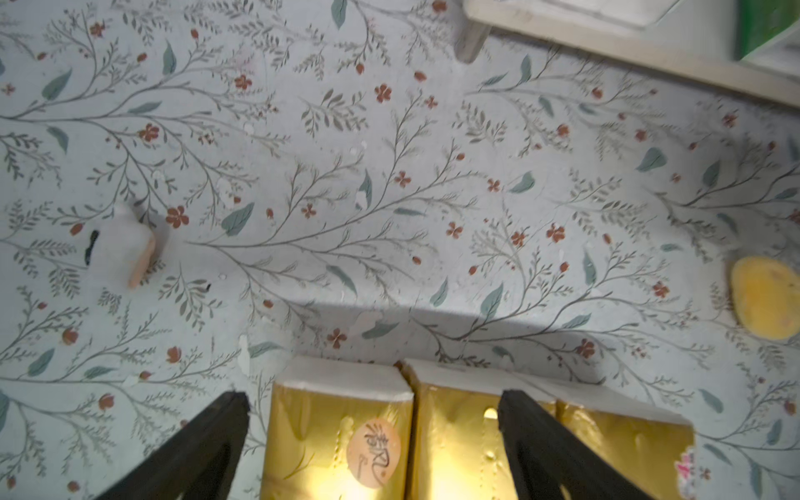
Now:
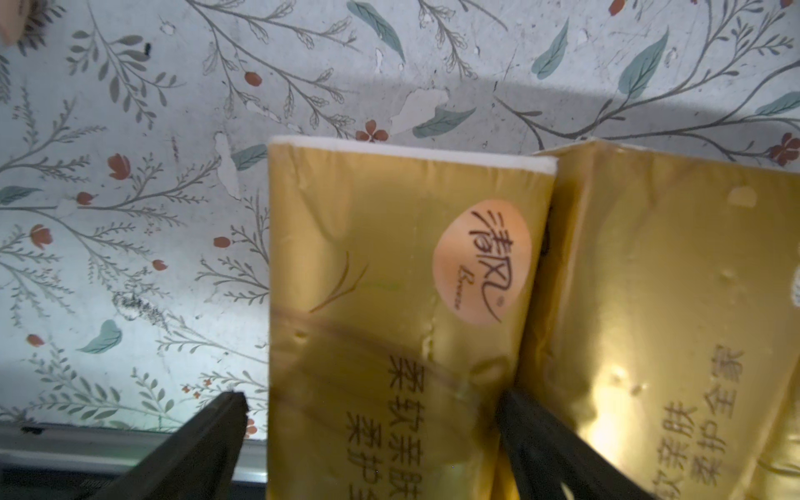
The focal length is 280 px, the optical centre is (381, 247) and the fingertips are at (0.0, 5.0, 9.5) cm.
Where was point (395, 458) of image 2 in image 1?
out of view
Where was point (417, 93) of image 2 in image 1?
[364, 313]
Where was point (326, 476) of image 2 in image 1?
out of view
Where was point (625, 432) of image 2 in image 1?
out of view
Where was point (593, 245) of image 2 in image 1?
[425, 437]
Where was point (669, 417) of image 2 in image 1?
out of view
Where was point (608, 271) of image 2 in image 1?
[432, 453]
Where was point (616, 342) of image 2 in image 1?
[439, 495]
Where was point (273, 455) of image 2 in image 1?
out of view
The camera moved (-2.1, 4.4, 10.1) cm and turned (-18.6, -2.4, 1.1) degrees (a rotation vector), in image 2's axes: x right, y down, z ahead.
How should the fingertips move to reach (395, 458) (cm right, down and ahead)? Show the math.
Same point in image 1: out of view, so can't triangulate
Depth by eye ≈ 8.3 cm
Right of the camera ≈ 0.5 cm
Down from the camera ≈ 5.9 cm
From the fingertips = (right, down, depth) - fingertips = (0.5, 5.9, 8.3) - (0.0, 5.0, 9.5) = (0.5, 0.9, -1.2) cm
Between the fingers? yes
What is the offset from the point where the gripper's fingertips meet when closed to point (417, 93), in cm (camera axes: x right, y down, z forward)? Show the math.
Same point in image 1: (364, 313)
Lens distortion: small, but non-square pixels can throw off triangulation
Depth by eye ≈ 13.5 cm
Right of the camera ≈ 1.8 cm
Down from the camera ≈ -7.0 cm
From the fingertips = (right, down, depth) - fingertips = (1.8, -7.0, 13.5) - (0.0, 5.0, 9.5) = (1.8, -12.0, 4.0) cm
Between the fingers? no
